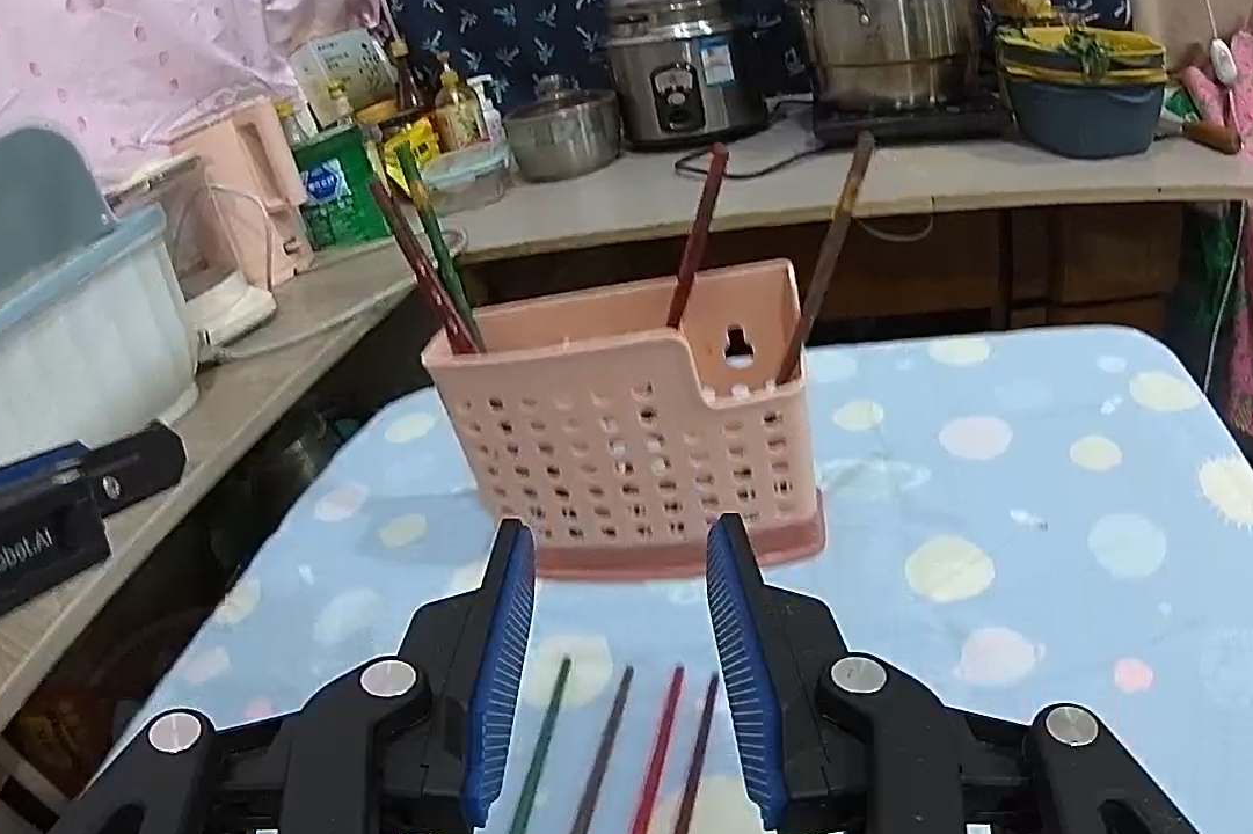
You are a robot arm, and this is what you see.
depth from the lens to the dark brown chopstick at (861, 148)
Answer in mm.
Approximately 321 mm.
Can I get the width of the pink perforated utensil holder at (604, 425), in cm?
My estimate is 17.7 cm.
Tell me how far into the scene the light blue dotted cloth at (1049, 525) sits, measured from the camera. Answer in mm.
Roughly 330 mm.
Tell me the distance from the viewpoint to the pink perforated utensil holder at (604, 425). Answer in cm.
The camera is 34.4 cm from the pink perforated utensil holder at (604, 425).
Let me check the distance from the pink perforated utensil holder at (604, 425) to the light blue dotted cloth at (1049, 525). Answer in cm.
About 24.5 cm apart.
